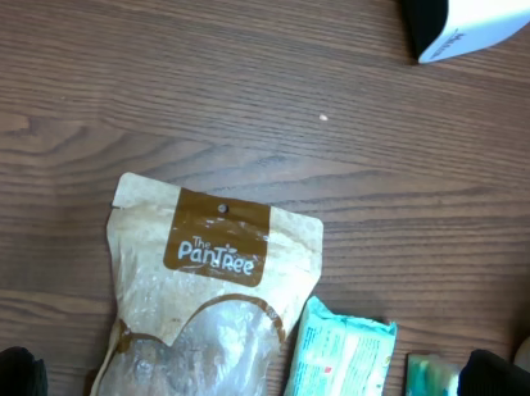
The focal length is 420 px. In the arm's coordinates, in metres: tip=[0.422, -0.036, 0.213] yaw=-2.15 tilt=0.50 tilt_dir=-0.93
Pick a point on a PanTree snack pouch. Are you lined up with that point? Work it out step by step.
PanTree snack pouch: pixel (218, 256)
Where the gripper would land: (185, 279)
Error right in the image ≈ 0.023 m
Error up in the image ≈ 0.015 m
Image right, in the arm's axes = (cos(yaw), sin(yaw)) = (cos(-2.15), sin(-2.15)) = (-0.547, -0.837)
Image up, in the arm's axes = (-sin(yaw), cos(yaw)) = (0.837, -0.547)
Move = error right × image right + error up × image up = 0.023 × (-0.547, -0.837) + 0.015 × (0.837, -0.547) = (0.000, -0.027) m
New position = tip + move = (0.422, -0.036) + (0.000, -0.027) = (0.422, -0.063) m
Length of the move = √(0.000² + (-0.027)²) = 0.027 m
Lined up (within 0.02 m)? 0.027 ≥ 0.02, so no
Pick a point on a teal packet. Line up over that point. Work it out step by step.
Teal packet: pixel (344, 351)
Where the gripper would land: (185, 279)
Error right in the image ≈ 0.117 m
Error up in the image ≈ -0.054 m
Image right, in the arm's axes = (cos(yaw), sin(yaw)) = (cos(-2.15), sin(-2.15)) = (-0.547, -0.837)
Image up, in the arm's axes = (-sin(yaw), cos(yaw)) = (0.837, -0.547)
Move = error right × image right + error up × image up = 0.117 × (-0.547, -0.837) + (-0.054) × (0.837, -0.547) = (-0.109, -0.068) m
New position = tip + move = (0.422, -0.036) + (-0.109, -0.068) = (0.313, -0.104) m
Length of the move = √((-0.109)² + (-0.068)²) = 0.128 m
Lined up before the move (within 0.02 m)? 0.128 ≥ 0.02, so no
